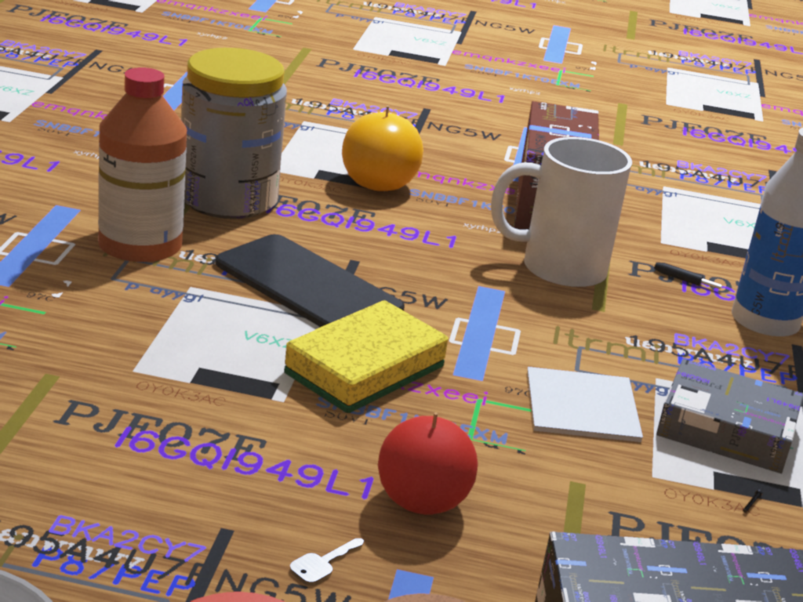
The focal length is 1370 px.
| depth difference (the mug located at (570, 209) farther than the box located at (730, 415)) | 16.4 centimeters |
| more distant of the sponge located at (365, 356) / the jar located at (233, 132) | the jar |
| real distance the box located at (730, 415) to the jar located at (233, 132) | 46.3 centimeters |
